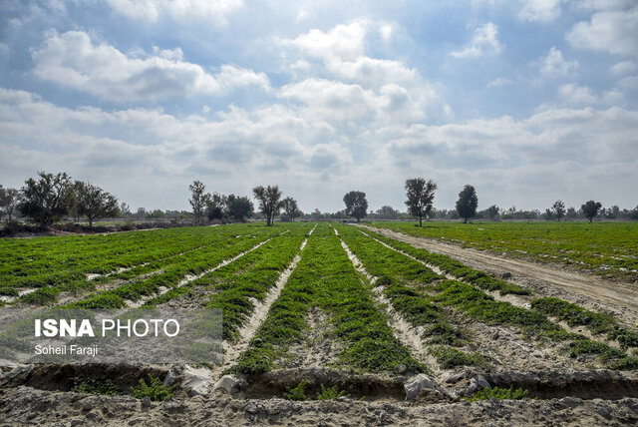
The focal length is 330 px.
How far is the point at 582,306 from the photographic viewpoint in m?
11.9

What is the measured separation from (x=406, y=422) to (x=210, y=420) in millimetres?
3140

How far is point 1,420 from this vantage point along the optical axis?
5.25 metres

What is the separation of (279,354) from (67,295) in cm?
1041

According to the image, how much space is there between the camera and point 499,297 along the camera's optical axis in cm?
1353

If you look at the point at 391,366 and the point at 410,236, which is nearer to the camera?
the point at 391,366

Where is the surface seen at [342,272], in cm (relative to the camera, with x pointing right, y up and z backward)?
(135, -342, -1880)

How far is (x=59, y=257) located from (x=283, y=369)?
22.1 m

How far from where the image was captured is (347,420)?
5215 millimetres

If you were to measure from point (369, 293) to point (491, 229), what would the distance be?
67.2 m

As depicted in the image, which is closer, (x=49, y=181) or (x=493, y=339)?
(x=493, y=339)

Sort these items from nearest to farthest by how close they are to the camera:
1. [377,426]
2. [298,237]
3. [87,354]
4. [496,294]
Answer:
[377,426]
[87,354]
[496,294]
[298,237]

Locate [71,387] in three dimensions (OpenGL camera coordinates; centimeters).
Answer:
(-506, -356, -666)

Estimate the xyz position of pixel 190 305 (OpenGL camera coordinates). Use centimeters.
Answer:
(-474, -341, -1204)

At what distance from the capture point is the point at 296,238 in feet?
148

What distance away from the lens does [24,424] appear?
16.9 ft

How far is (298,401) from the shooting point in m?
5.77

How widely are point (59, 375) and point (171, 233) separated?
51.6 m

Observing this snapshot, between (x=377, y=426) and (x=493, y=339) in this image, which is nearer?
(x=377, y=426)

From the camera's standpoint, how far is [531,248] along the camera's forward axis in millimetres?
30781

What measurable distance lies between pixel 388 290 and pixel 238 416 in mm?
9503

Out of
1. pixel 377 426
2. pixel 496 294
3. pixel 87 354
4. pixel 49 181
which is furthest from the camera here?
pixel 49 181

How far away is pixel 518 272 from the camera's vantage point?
19.4 metres
